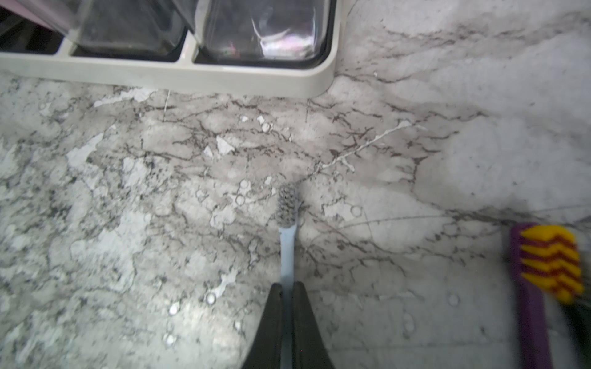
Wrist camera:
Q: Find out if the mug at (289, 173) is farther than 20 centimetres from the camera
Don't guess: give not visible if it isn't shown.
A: not visible
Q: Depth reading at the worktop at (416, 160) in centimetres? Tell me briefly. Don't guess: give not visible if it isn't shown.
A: Approximately 10.4 centimetres.
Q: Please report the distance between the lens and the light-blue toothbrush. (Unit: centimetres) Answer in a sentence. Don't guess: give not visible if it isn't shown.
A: It's about 10.1 centimetres away.
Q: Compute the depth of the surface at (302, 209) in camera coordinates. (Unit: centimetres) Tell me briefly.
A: About 10.5 centimetres.
